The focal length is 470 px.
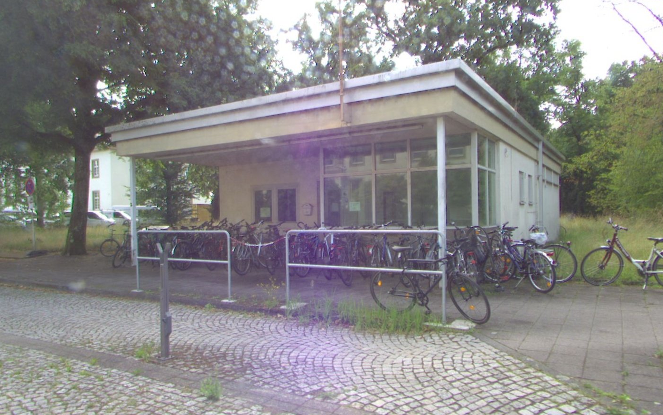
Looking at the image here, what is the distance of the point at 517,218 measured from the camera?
13373 mm

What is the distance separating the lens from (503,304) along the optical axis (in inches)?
279

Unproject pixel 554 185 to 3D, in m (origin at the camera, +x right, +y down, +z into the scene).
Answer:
(9.79, -0.94, 20.99)

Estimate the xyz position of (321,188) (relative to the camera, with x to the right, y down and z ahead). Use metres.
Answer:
(-0.33, -0.56, 14.41)

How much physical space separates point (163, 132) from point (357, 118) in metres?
5.58

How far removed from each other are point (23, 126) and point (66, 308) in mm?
10208

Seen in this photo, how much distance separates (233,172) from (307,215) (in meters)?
3.41

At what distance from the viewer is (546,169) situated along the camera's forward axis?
18.8 meters

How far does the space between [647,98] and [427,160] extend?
13.8 m

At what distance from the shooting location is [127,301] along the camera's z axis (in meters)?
8.47

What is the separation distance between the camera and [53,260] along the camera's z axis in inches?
588

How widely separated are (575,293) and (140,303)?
756 cm

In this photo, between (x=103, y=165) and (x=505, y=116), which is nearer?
(x=505, y=116)

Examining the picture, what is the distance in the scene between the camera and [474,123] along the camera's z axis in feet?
30.6

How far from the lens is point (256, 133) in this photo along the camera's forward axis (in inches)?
407

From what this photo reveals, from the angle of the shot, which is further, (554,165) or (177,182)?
(177,182)

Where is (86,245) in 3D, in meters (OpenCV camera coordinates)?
(-9.01, 1.33, 16.72)

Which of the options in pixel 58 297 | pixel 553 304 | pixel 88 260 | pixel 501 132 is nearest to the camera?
pixel 553 304

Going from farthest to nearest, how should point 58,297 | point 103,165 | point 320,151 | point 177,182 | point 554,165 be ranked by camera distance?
point 103,165 → point 177,182 → point 554,165 → point 320,151 → point 58,297

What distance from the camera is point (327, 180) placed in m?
11.8

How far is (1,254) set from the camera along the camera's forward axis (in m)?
18.0

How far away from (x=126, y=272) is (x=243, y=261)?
334 centimetres

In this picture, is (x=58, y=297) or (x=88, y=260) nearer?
(x=58, y=297)
